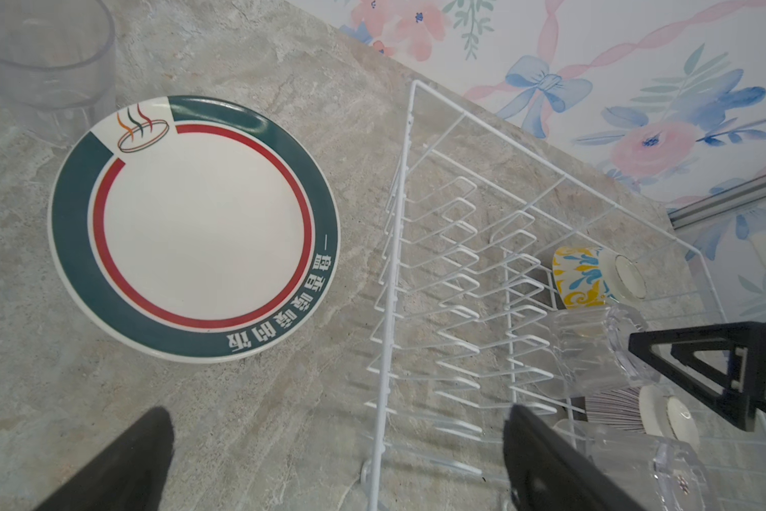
Prompt: how far to the cup located at [63, 89] from gripper tips in each direction
Options: 17.7 centimeters right, then 6.4 centimeters down, then 17.8 centimeters forward | 17.7 centimeters left, then 6.4 centimeters down, then 17.8 centimeters forward | 17.7 centimeters right, then 6.4 centimeters up, then 17.8 centimeters forward | 17.7 centimeters left, then 6.4 centimeters up, then 17.8 centimeters forward
Response: 17.7 centimeters left, then 6.4 centimeters up, then 17.8 centimeters forward

Prompt: To get my fingers lined up with the teal-rimmed plate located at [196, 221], which way and how far do I move sideways?
Options: 10.8 centimeters left | 10.8 centimeters right
Response: 10.8 centimeters left

Prompt: if the hand moves 40 centimeters straight ahead, does it still fall short of the teal-rimmed plate
Options: No | Yes
Response: No

